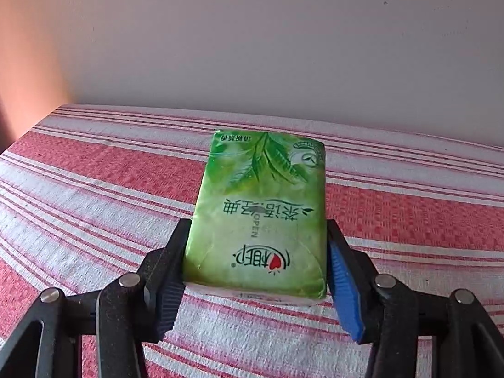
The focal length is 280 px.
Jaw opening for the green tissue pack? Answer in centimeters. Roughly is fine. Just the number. 5
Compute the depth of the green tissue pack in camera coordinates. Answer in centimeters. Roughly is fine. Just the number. 10
